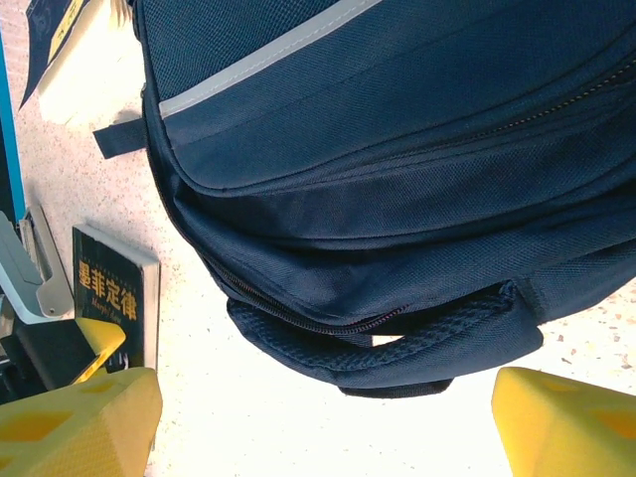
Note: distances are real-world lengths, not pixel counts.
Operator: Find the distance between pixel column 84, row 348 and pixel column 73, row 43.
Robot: 0.256 meters
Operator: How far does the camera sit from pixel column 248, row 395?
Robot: Depth: 0.298 meters.
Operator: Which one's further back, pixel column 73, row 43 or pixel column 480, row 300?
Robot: Pixel column 73, row 43 is the more distant one.
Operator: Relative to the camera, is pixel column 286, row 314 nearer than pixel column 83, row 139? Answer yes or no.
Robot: yes
